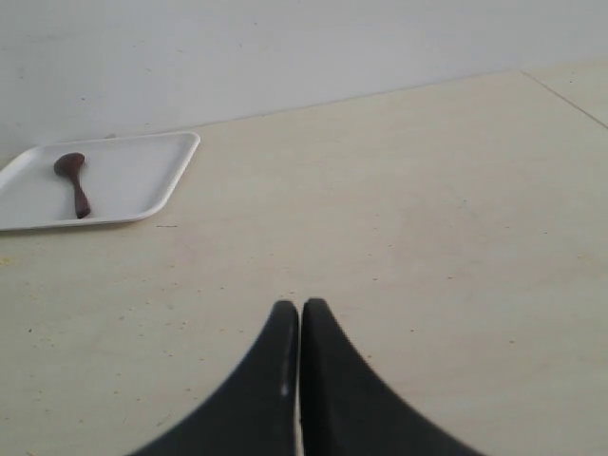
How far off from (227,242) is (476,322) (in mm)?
224

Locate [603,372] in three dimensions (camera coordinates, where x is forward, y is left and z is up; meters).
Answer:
(0.277, -0.177, -0.097)

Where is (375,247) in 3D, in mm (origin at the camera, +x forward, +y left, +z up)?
(398, -63, -33)

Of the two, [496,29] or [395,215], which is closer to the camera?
[395,215]

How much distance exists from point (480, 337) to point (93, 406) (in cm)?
25.9

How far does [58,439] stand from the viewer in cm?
29.6

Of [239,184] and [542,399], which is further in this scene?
[239,184]

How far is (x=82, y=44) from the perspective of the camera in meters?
0.590

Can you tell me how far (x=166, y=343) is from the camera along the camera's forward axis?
0.347m

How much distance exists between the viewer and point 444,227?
0.406 m

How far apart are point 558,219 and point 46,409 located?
0.411 m

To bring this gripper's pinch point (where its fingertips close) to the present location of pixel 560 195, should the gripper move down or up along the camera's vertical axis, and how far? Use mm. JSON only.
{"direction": "up", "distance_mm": 45}

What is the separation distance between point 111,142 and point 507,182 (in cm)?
51.3

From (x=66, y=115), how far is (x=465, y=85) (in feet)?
1.790

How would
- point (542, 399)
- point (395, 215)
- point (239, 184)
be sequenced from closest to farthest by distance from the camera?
point (542, 399)
point (395, 215)
point (239, 184)

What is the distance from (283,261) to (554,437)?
225 millimetres

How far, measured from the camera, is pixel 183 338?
0.348 metres

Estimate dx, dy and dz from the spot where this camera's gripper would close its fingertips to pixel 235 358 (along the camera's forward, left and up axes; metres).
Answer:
(0.205, 0.048, -0.070)

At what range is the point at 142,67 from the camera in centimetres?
61.4

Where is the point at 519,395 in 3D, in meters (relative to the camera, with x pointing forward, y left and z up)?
(0.274, -0.126, -0.109)

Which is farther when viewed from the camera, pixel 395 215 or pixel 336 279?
pixel 395 215

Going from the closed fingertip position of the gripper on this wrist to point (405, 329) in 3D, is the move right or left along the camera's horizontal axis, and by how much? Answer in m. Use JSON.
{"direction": "right", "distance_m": 0.070}

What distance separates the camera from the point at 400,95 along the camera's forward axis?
65.0 centimetres

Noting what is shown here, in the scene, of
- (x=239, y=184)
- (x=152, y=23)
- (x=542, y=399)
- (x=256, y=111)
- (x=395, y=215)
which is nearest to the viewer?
(x=542, y=399)

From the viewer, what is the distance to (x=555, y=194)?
42.0 centimetres

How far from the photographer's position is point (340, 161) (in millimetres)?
526

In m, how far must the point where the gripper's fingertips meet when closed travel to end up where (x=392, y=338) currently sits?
0.215
